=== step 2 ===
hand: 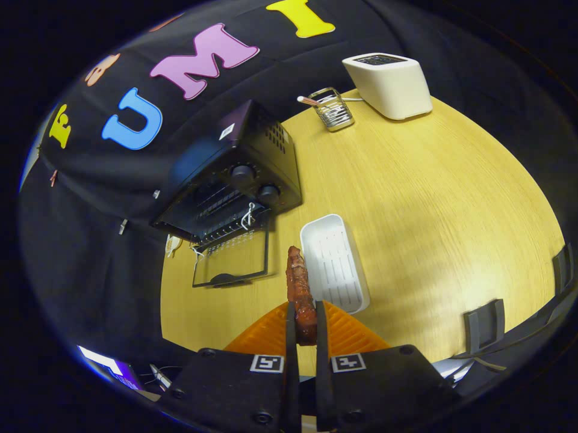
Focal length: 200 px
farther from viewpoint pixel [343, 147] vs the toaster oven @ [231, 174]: Pixel [343, 147].
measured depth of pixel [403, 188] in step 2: 270 millimeters.
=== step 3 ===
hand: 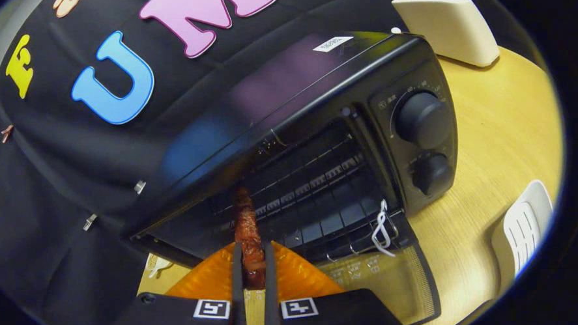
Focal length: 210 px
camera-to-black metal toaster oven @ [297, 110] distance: 109 millimeters.
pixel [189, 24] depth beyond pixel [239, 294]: 371 millimeters.
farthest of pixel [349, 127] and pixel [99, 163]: Pixel [99, 163].
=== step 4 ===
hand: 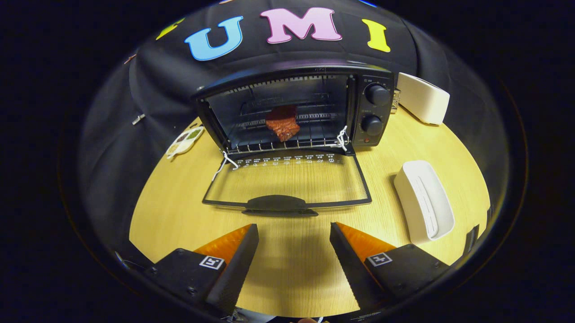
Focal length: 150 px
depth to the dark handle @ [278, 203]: 191 millimeters.
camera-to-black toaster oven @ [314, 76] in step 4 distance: 164 millimeters.
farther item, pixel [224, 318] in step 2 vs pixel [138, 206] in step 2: Pixel [138, 206] in step 2.
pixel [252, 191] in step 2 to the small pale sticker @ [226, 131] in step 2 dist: 135 millimeters.
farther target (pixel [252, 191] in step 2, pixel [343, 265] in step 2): Pixel [252, 191] in step 2.
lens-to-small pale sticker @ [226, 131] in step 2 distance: 308 millimeters.
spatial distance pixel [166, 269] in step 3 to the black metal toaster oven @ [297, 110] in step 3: 539 millimeters.
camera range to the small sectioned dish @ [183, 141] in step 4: 434 millimeters.
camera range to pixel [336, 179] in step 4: 251 millimeters.
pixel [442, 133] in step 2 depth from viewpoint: 256 millimeters.
